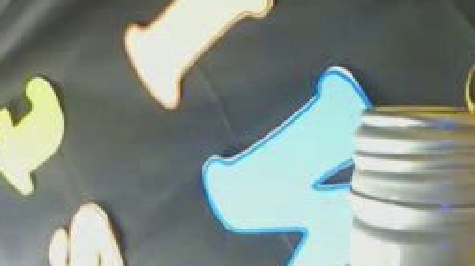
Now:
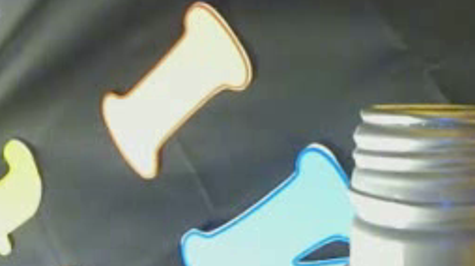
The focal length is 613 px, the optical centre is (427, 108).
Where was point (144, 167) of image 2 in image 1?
[167, 97]
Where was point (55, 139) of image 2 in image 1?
[77, 74]
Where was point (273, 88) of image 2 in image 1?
[295, 14]
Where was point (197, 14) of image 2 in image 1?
out of view
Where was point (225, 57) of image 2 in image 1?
out of view
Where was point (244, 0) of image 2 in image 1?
out of view
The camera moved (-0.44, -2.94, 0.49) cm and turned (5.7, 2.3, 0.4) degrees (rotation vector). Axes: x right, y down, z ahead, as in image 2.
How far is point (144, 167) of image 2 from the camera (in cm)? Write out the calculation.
In image 1: (167, 97)
Lens distortion: too large to triangulate
Estimated depth ~ 82.5 cm
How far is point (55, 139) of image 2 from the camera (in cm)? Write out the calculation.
In image 1: (77, 74)
Lens distortion: too large to triangulate
Estimated depth ~ 92.6 cm
